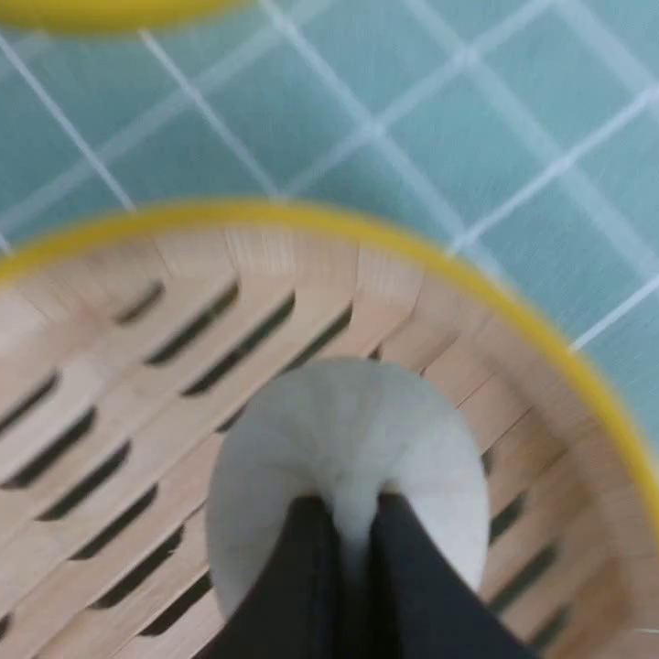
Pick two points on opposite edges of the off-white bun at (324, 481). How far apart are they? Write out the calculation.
Real size ≈ 4.3 cm
Endpoints: (210, 495), (481, 464)
Size in the image = √((481 - 210)² + (495 - 464)²) = 273 px
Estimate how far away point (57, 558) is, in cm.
22.9
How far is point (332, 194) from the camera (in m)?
0.28
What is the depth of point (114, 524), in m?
0.23
